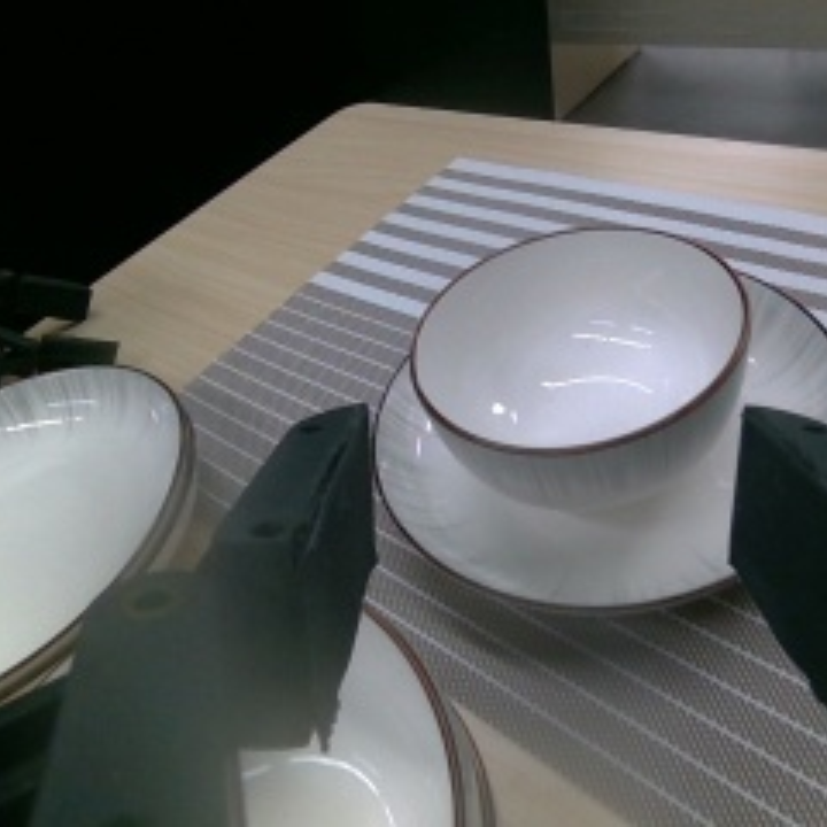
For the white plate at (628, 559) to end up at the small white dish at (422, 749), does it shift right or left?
left

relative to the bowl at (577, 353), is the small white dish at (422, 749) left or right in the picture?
left

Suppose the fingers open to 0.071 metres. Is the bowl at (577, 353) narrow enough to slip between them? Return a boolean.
False

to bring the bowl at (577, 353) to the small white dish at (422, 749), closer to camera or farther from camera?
closer

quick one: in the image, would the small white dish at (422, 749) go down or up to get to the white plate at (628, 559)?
up

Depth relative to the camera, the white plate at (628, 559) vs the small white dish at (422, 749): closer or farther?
farther

